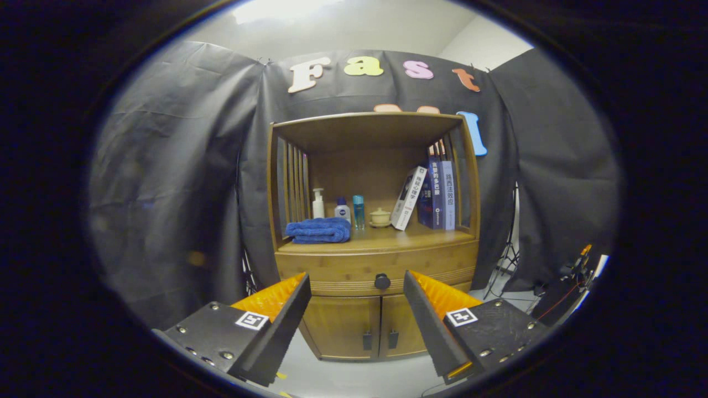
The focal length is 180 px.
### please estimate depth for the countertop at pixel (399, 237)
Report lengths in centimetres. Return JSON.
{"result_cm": 51.3}

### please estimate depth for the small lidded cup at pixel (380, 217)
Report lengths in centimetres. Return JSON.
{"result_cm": 65.7}

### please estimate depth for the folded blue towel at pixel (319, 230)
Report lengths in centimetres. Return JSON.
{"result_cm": 47.7}

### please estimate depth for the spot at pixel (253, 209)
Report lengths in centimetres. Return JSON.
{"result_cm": 74.3}

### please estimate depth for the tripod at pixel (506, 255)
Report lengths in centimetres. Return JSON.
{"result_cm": 93.3}

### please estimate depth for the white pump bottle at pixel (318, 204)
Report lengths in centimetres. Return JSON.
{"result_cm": 69.6}

